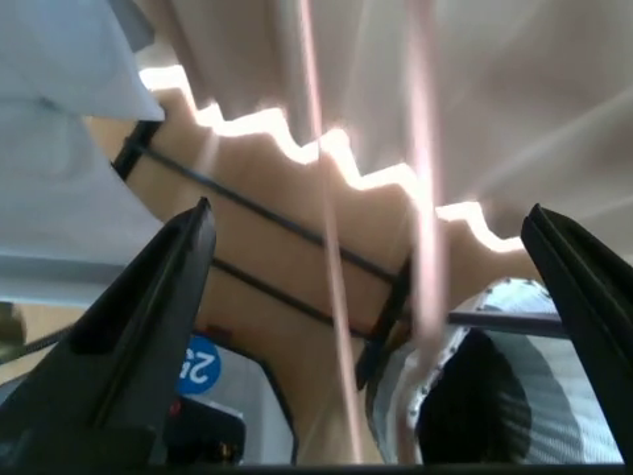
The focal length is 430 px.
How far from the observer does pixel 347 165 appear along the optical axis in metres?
1.004

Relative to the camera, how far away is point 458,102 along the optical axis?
665 millimetres

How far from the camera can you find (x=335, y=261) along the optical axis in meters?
0.988

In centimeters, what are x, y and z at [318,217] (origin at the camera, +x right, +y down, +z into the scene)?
(0.6, -4.7, 99.5)

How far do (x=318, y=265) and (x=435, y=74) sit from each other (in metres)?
0.509

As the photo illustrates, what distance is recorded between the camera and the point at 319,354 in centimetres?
97.0

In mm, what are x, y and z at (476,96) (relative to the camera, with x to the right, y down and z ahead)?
(243, -213, 635)

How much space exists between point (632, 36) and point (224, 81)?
0.675m

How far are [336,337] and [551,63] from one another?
687 millimetres

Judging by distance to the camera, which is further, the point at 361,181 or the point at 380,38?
the point at 361,181

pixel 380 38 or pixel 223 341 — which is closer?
pixel 380 38

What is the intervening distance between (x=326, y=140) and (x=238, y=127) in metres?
0.206

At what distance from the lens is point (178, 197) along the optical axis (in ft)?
3.239

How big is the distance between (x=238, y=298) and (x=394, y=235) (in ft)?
1.268

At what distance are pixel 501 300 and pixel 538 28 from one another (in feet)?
1.212

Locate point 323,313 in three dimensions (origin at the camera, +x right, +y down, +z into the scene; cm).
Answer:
(1.8, 17.2, 97.9)

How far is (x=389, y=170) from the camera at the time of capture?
1003 millimetres

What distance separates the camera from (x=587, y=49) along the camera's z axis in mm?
464

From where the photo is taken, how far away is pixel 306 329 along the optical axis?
973mm

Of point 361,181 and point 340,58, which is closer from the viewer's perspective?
point 340,58

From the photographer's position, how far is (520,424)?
2.670ft
